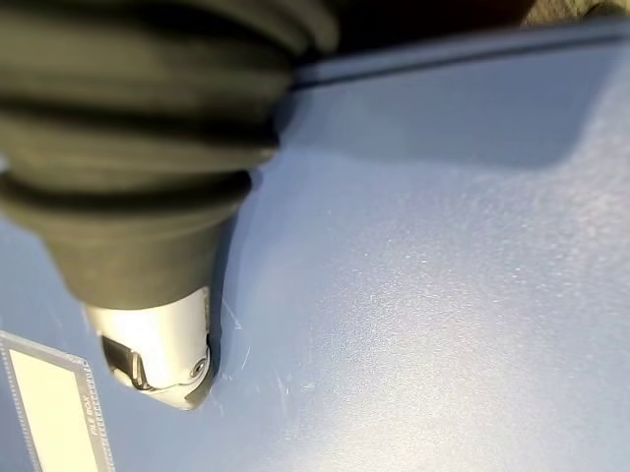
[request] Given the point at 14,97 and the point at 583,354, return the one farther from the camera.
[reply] point at 583,354
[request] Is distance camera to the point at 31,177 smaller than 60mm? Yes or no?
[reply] No
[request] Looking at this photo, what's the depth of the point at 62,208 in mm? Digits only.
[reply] 79
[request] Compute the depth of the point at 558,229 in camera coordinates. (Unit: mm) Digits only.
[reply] 82
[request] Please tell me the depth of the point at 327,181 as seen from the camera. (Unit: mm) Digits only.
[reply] 97
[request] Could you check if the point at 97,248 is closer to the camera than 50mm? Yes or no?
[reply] No
